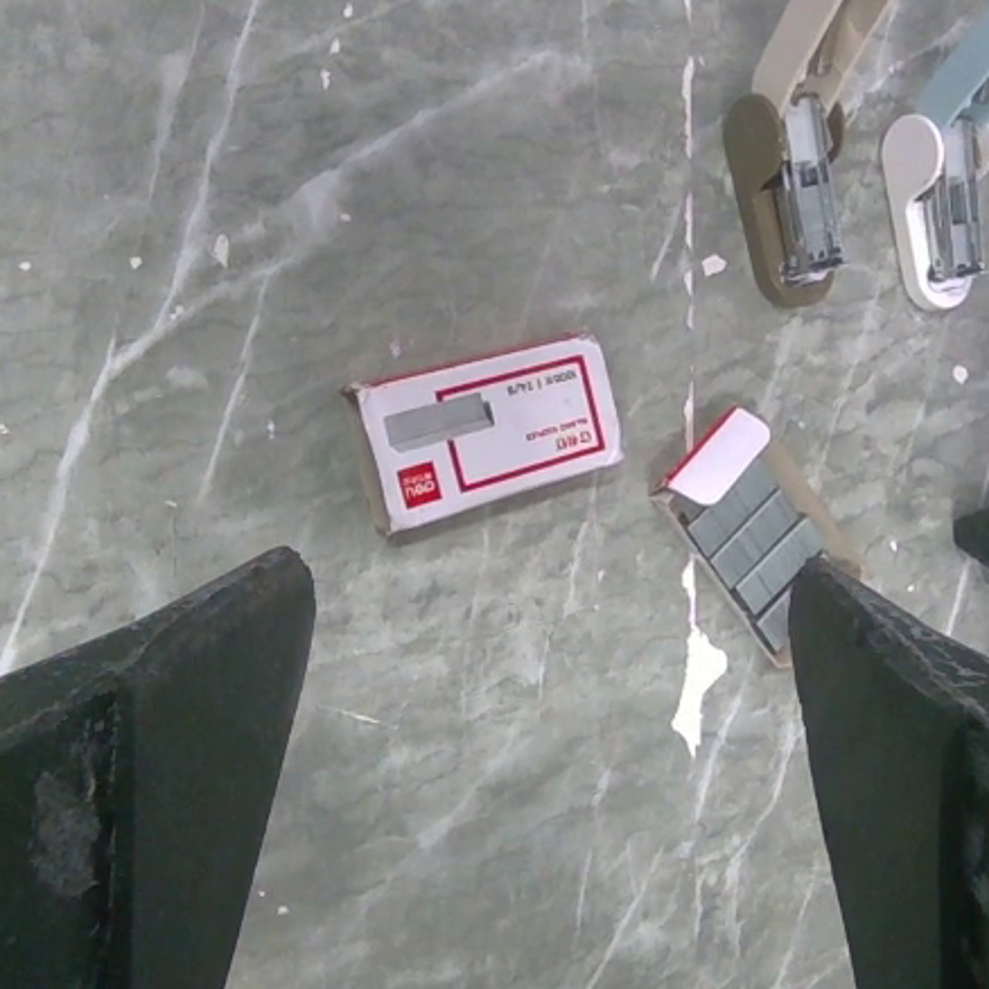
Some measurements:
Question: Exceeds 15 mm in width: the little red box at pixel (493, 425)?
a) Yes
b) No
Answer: a

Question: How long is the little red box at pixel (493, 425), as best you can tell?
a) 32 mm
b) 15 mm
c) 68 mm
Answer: c

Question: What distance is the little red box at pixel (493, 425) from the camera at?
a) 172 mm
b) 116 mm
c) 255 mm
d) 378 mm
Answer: c

